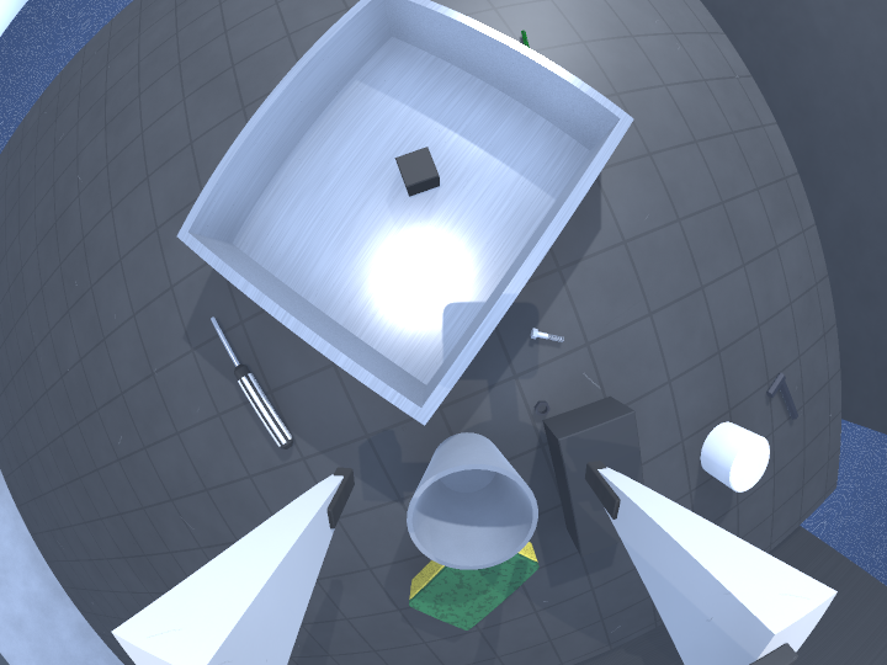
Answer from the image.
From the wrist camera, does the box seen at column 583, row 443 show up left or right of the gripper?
right
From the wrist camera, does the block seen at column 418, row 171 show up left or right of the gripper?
left
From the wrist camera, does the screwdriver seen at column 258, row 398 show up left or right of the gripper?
left
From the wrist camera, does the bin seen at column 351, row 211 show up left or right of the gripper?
left
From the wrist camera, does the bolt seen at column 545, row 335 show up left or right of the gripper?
right
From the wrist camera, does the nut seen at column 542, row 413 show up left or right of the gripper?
right
